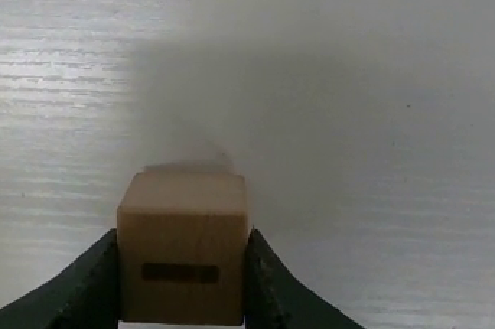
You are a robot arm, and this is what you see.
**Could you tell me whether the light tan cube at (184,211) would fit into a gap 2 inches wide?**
Yep.

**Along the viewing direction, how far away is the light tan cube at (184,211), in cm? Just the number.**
12.9

